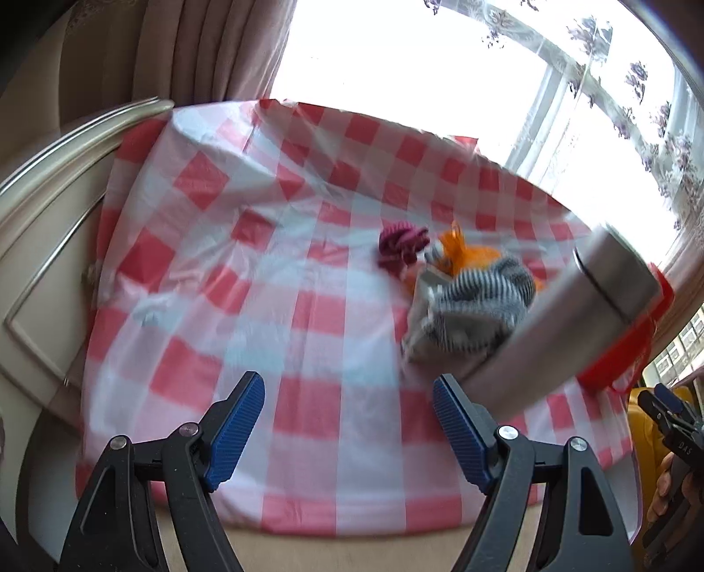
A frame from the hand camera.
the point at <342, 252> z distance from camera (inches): 15.0
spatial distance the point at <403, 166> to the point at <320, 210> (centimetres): 21.4
